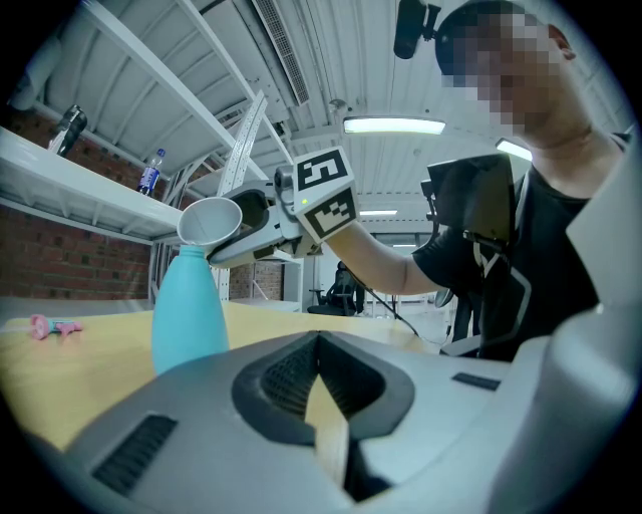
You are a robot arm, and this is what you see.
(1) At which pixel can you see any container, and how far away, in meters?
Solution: (189, 313), 0.11 metres
